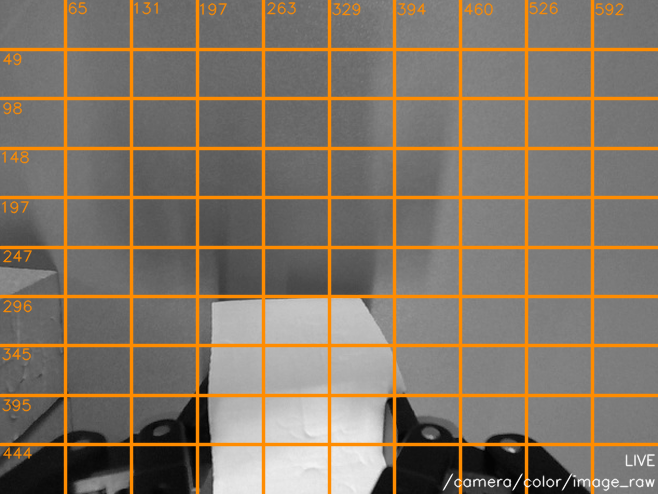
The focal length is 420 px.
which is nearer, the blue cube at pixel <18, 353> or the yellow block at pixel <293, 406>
yellow block
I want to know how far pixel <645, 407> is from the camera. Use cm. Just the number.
21.1
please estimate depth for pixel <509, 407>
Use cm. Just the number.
20.8
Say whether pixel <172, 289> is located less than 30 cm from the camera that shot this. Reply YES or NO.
YES
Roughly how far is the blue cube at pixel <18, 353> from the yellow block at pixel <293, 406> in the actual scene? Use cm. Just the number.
11.9
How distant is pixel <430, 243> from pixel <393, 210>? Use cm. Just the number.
2.3
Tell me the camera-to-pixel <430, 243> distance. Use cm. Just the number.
18.6
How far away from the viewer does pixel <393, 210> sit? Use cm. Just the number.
18.2
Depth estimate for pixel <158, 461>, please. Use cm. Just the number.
9.6
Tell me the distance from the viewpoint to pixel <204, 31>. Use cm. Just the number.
16.3
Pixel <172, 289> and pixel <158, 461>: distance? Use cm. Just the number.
10.2
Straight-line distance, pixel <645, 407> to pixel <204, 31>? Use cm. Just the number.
27.2
